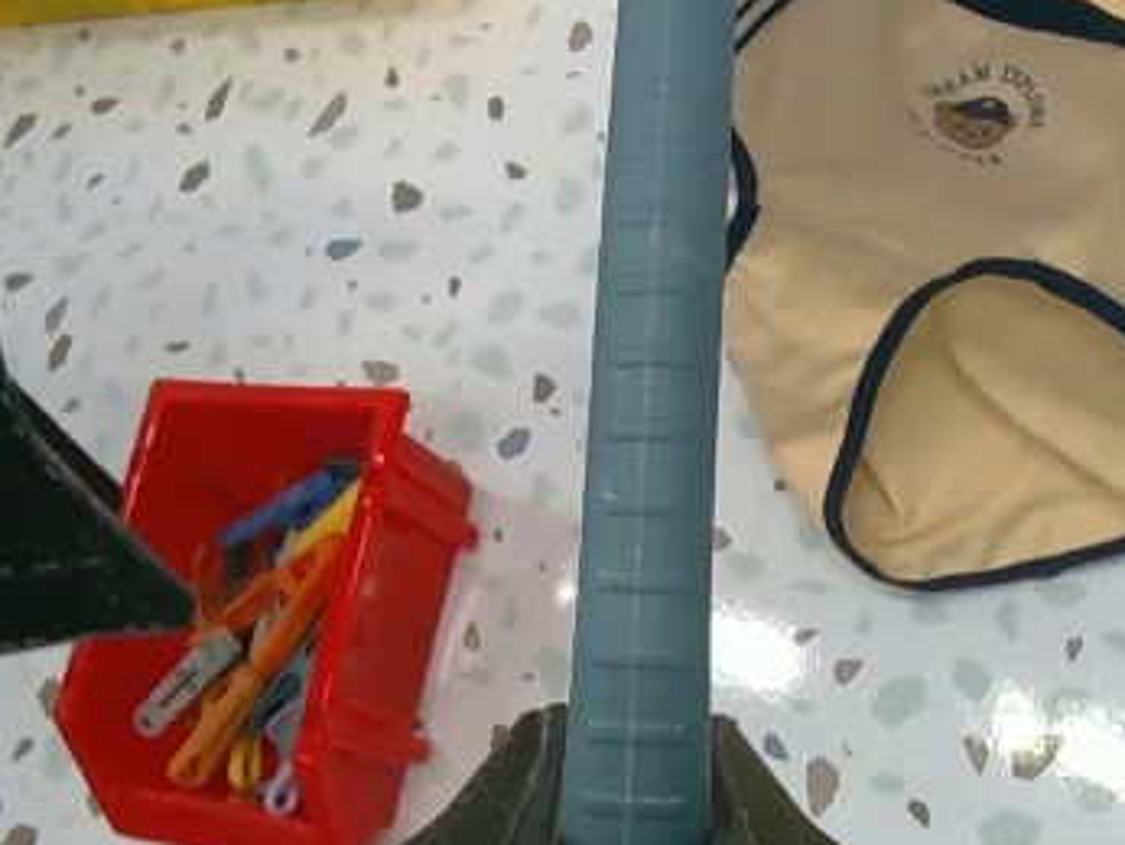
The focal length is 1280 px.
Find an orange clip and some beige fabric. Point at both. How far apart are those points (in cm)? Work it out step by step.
Orange clip: pixel (232, 700), depth ~ 49.1 cm
Beige fabric: pixel (990, 446), depth ~ 45.5 cm
Offset across the image ~ 29.6 cm
Depth offset = 49.1 - 45.5 = 3.6 cm
Total distance = sqrt(offset across the image**2 + depth offset**2) = sqrt(29.6**2 + 3.6**2) = 29.8 cm
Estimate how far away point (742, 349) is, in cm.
46.6
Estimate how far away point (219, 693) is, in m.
0.497
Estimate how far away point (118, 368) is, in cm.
62.8
